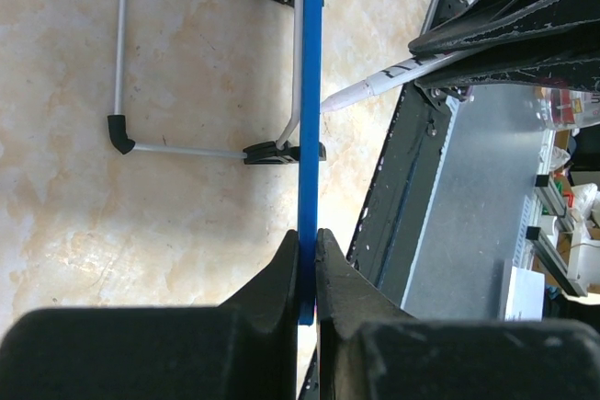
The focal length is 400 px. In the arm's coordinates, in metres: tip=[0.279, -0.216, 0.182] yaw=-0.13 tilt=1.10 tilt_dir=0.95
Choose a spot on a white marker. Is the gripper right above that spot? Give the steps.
White marker: at (413, 68)
Going straight down, the gripper lands at: (144, 221)
Error right in the picture ~ 0.057 m
Error up in the picture ~ 0.076 m
Picture right, in the arm's axes = (cos(yaw), sin(yaw)) = (cos(-0.13), sin(-0.13)) = (0.992, -0.130)
Picture up, in the arm's axes = (-sin(yaw), cos(yaw)) = (0.130, 0.992)
Move = error right * picture right + error up * picture up = 0.057 * (0.992, -0.130) + 0.076 * (0.130, 0.992) = (0.066, 0.068) m
Target = tip + move = (0.279, -0.216) + (0.066, 0.068) = (0.345, -0.148) m
Length of the move = sqrt(0.066**2 + 0.068**2) = 0.095 m
Lined up (within 0.02 m)? 0.095 >= 0.02, so no
